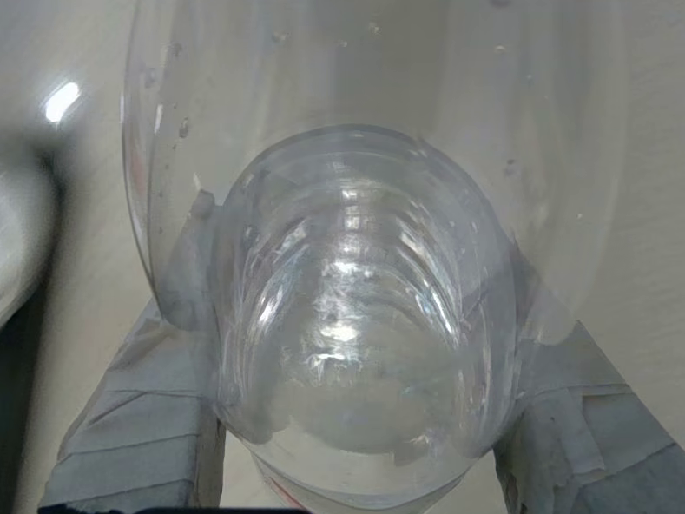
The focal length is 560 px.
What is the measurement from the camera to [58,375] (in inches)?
9.35

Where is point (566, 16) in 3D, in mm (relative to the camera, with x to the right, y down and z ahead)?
(109, -118, 285)

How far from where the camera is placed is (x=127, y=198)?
27.3 cm

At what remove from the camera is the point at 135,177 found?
27.9 centimetres

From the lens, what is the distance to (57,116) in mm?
286

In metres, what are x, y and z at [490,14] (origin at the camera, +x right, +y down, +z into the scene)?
(0.071, -0.117, 0.278)

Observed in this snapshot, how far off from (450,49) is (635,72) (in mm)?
95

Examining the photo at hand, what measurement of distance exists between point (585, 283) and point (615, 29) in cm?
13.0

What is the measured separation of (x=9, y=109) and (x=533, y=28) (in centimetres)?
27.4

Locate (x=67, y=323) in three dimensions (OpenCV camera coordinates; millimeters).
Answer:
(-126, 30, 246)

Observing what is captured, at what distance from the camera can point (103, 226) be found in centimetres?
26.5

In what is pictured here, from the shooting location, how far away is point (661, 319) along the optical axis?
253 millimetres

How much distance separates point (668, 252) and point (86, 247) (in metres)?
0.271

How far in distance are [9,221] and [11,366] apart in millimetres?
67

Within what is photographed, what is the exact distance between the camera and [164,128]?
0.928ft

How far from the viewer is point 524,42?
28.1cm

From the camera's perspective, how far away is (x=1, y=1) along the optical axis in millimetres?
313

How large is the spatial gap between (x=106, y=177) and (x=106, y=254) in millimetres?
43
